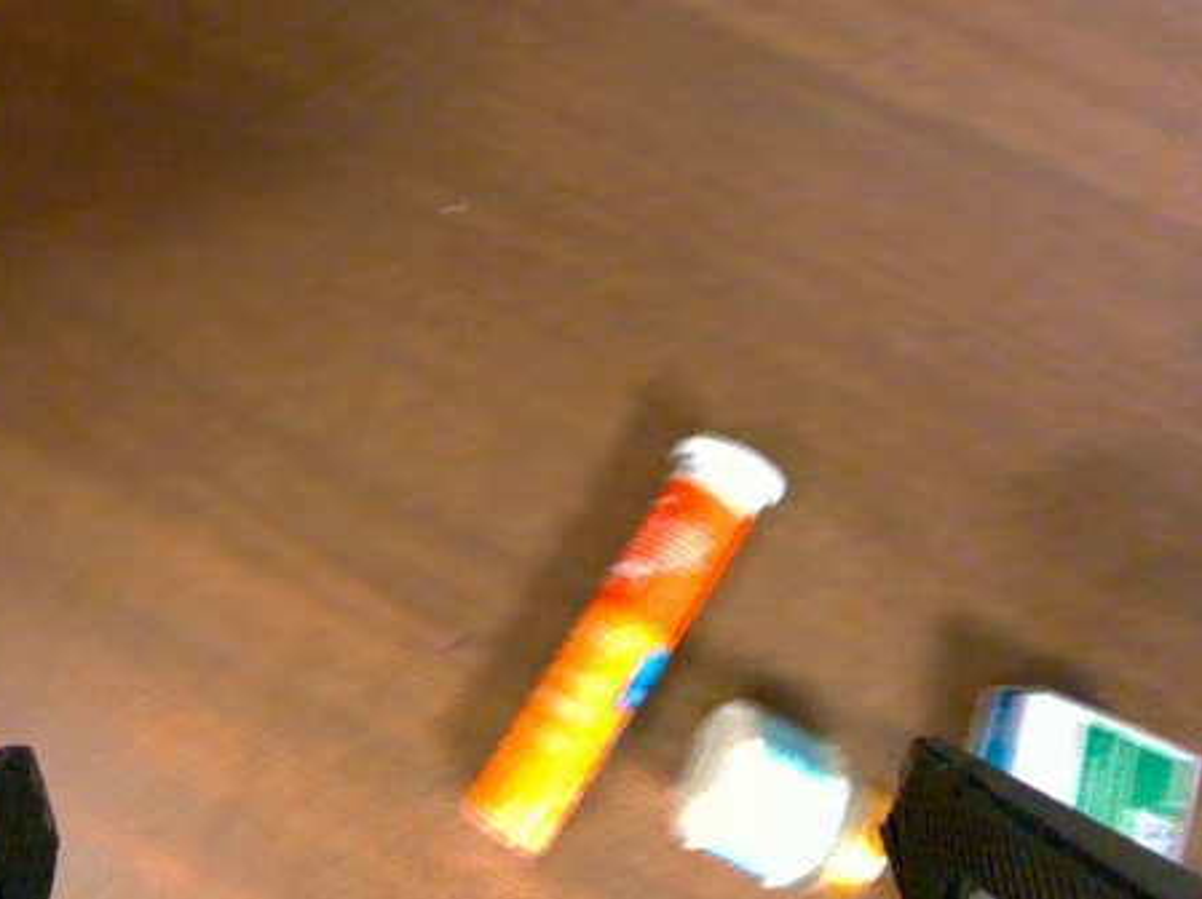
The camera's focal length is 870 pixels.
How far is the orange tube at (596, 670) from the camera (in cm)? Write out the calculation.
Actual size ≈ 14.1 cm
Edges: (490, 830), (745, 447)
Size in pixels = √((745 − 490)² + (830 − 447)²) = 460 px
Depth = focal length × actual size ÷ size in pixels = 870 × 14.1 ÷ 460 = 26.7 cm
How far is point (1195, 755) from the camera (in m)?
0.285
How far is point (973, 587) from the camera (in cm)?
29.9
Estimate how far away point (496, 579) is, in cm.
29.7
